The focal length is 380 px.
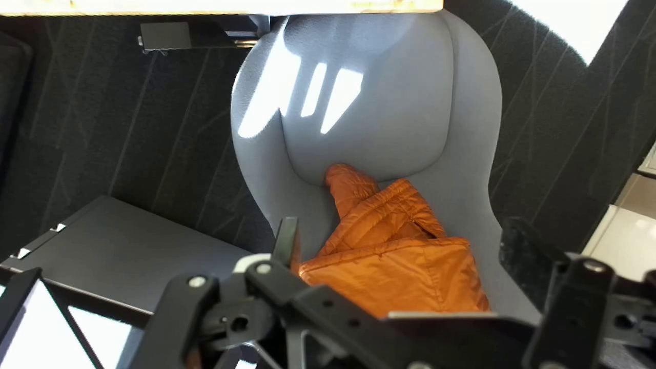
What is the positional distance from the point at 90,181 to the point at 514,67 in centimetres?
149.1

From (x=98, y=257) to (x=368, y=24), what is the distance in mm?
846

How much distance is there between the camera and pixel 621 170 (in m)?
1.480

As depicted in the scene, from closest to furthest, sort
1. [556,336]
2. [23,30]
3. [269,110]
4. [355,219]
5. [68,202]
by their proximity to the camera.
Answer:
[556,336], [355,219], [269,110], [23,30], [68,202]

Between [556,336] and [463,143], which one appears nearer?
[556,336]

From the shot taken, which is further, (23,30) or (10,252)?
(10,252)

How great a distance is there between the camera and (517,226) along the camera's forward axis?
14.8cm

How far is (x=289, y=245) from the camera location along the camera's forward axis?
0.437ft

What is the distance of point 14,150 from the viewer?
1.186m

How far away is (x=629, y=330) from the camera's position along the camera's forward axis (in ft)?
0.373

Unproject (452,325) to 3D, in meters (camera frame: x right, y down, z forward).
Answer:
(0.030, 0.034, 0.093)

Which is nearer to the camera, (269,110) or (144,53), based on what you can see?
(269,110)

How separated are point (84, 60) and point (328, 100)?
0.795 metres

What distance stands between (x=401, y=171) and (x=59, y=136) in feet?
3.519

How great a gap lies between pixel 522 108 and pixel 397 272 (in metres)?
0.956

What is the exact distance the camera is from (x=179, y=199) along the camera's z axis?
1.293 metres

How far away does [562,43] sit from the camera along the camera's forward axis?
1314 millimetres

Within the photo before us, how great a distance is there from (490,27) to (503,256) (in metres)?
1.332

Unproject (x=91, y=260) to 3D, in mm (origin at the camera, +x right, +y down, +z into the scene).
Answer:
(-554, 172, 875)

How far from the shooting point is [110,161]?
123.3 cm

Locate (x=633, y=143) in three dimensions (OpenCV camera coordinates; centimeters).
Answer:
(117.2, -16.7, 145.5)

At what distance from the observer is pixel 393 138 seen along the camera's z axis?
37.93 inches

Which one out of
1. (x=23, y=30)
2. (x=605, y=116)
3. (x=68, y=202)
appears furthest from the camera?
(x=605, y=116)
